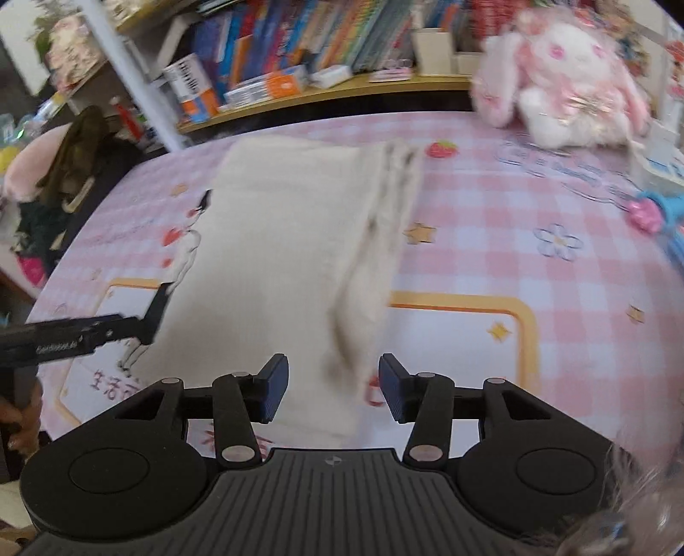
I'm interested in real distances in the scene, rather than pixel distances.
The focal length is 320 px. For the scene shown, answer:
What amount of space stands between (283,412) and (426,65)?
0.471 meters

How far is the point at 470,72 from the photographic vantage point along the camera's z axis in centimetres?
35.1

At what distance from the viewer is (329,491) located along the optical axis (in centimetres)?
4.8

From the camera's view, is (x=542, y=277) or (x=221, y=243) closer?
(x=542, y=277)

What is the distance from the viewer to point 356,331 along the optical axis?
231 mm

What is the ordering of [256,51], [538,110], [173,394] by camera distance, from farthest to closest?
[256,51], [538,110], [173,394]

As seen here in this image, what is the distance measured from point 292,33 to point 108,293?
50.0 centimetres

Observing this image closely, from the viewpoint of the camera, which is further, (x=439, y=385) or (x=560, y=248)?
(x=560, y=248)

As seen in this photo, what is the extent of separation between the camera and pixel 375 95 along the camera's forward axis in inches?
17.00

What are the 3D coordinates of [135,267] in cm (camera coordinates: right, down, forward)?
(-26.9, -2.4, 37.7)

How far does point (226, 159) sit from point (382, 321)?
0.989ft

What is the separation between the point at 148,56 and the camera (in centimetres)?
46.9

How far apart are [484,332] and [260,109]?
503 millimetres

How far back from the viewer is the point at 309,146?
1.178ft

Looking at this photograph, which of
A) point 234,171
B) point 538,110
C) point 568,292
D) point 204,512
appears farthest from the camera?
point 234,171

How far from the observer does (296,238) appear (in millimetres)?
295

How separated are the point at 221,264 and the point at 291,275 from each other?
0.082m

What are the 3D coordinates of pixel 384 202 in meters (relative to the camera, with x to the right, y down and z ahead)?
(0.048, -0.075, 0.285)

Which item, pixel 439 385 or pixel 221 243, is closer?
pixel 439 385

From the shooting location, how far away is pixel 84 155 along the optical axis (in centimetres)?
52.3

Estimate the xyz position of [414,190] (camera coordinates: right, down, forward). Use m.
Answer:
(0.079, -0.090, 0.290)

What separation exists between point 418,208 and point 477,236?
6.4 centimetres

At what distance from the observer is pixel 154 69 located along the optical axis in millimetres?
466
